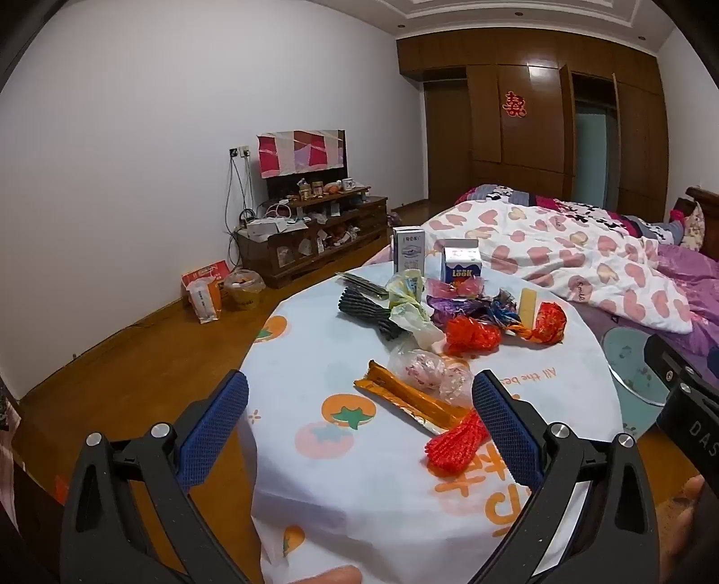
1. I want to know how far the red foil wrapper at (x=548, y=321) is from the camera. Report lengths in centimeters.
36.5
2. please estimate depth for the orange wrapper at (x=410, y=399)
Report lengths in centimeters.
31.0
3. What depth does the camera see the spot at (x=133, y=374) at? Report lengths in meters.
1.175
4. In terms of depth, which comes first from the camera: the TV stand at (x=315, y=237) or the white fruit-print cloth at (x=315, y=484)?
white fruit-print cloth
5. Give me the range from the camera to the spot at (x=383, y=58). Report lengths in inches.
105.5
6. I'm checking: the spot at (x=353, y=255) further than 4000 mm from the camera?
No.
